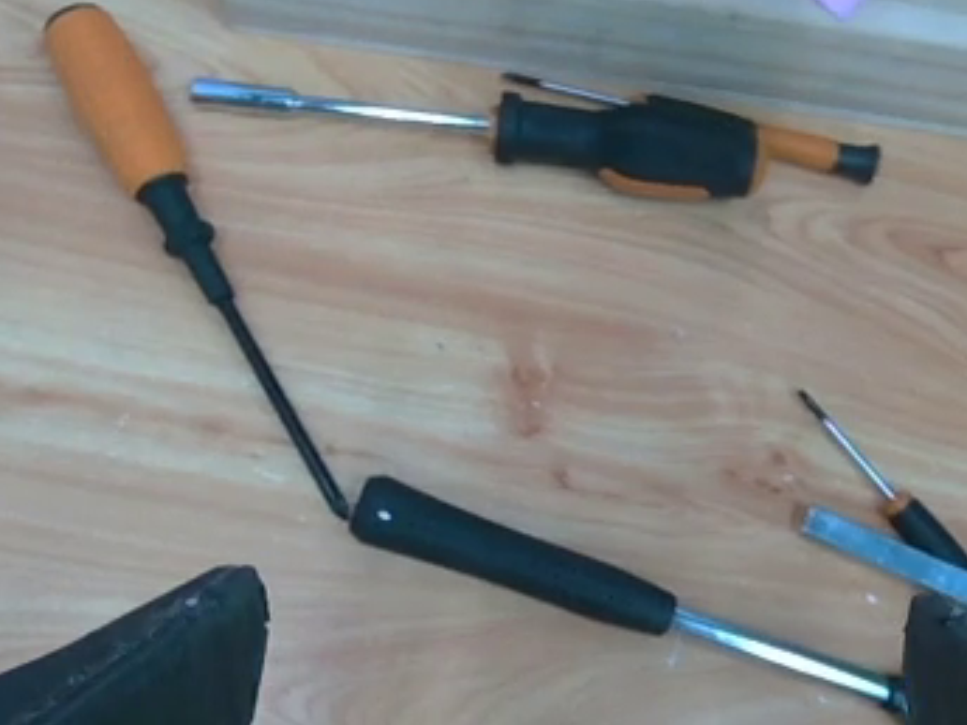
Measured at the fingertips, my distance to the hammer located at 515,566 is 198 mm.
